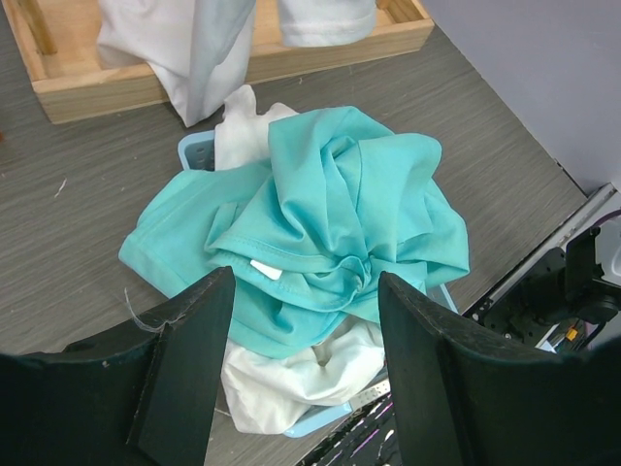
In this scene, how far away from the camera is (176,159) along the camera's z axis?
17.85 inches

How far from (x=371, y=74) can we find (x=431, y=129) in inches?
5.10

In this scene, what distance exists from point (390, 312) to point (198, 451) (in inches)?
2.78

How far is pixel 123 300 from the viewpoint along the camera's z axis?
0.382m

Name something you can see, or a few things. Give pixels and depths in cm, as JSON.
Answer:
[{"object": "teal garment", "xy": [330, 215], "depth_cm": 28.1}, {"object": "blue basket", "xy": [189, 148], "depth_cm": 37.7}]

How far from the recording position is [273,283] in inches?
10.99

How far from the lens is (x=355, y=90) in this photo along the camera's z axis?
0.578 meters

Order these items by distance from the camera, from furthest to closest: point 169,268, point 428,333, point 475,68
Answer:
point 475,68
point 169,268
point 428,333

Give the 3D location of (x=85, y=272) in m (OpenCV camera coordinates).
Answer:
(-0.228, 0.038, 0.382)

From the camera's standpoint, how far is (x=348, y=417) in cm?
39.9

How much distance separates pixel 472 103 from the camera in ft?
2.100

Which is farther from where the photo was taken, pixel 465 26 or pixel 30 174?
pixel 465 26

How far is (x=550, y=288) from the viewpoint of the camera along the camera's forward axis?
1.526 feet

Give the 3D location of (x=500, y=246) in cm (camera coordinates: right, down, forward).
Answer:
(27.1, 1.6, 54.0)

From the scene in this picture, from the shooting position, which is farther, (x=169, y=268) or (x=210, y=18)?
(x=210, y=18)

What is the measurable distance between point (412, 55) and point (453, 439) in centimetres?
68.4

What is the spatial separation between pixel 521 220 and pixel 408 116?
0.234 metres

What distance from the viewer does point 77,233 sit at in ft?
1.290
